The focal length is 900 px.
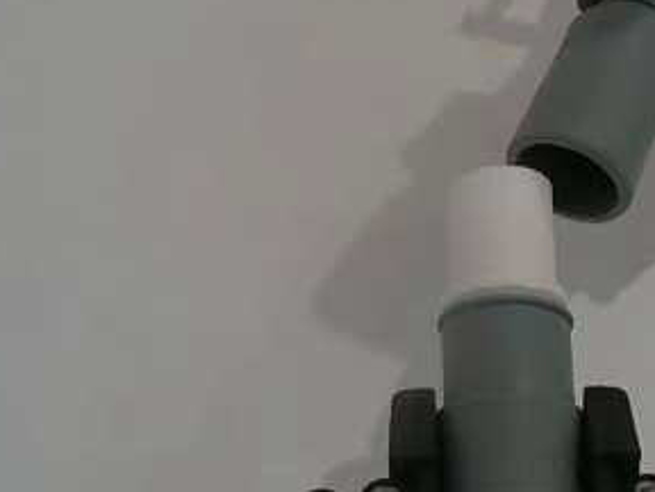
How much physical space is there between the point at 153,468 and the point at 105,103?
13.9cm

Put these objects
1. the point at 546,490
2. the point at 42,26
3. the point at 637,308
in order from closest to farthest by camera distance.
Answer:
1. the point at 546,490
2. the point at 637,308
3. the point at 42,26

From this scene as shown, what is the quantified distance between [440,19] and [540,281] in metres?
0.202

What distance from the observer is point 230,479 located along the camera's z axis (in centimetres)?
24.2

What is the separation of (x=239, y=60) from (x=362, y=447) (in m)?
0.159

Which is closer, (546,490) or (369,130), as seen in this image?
(546,490)

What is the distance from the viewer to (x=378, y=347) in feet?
0.851

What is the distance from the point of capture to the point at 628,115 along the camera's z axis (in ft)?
0.595

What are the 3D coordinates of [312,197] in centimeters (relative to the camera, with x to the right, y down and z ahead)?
(-0.4, -1.5, 29.6)

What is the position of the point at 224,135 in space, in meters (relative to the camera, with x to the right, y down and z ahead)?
(-0.034, -0.037, 0.316)

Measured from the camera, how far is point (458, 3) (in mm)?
344

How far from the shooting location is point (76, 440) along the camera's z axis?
0.255 meters

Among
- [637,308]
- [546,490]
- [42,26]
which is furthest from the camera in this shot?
[42,26]

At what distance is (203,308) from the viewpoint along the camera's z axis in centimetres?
27.5

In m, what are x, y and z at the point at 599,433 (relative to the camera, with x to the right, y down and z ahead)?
(0.045, 0.031, 0.142)

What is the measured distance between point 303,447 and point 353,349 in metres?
0.032

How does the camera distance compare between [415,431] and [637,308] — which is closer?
[415,431]

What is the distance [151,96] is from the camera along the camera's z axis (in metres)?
0.330

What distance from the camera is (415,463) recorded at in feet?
0.471

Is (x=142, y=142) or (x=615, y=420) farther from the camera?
(x=142, y=142)

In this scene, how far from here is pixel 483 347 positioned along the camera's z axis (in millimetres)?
152

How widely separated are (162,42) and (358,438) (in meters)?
0.176

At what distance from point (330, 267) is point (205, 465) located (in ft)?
0.230
